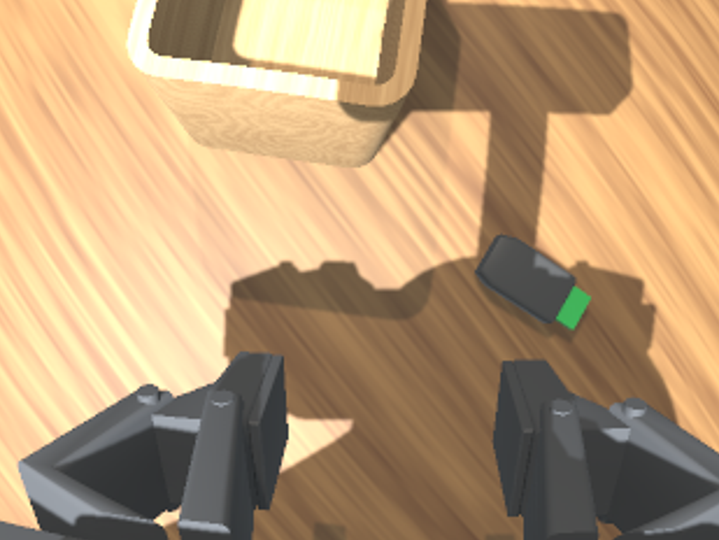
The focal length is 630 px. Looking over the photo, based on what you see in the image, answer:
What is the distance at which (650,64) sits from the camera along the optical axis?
252 millimetres

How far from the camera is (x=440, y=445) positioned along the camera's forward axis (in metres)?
0.241

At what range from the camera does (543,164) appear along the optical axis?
247mm

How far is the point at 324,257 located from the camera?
0.784 ft

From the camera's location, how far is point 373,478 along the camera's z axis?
0.238m

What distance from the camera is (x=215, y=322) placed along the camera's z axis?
23.5 cm

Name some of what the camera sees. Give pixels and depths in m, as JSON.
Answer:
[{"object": "plug", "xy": [531, 282], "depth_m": 0.234}]
